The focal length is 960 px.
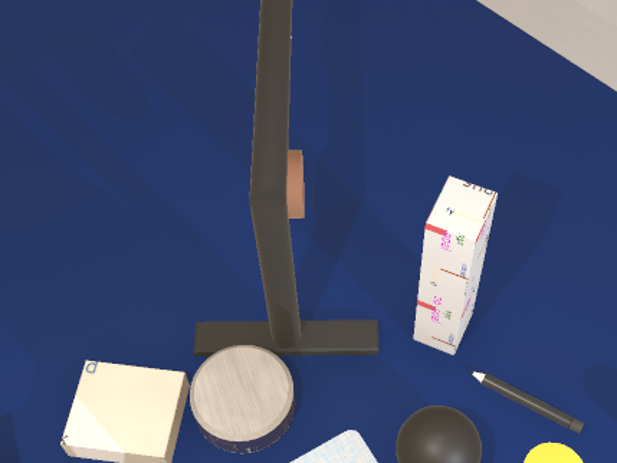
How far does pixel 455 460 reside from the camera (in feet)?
2.351

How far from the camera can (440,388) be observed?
812mm

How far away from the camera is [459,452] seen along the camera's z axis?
71.8 cm

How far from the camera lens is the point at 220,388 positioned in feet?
2.570

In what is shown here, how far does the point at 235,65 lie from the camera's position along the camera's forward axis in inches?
40.40

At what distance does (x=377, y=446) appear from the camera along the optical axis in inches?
30.98

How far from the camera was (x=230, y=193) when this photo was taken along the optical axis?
934 millimetres
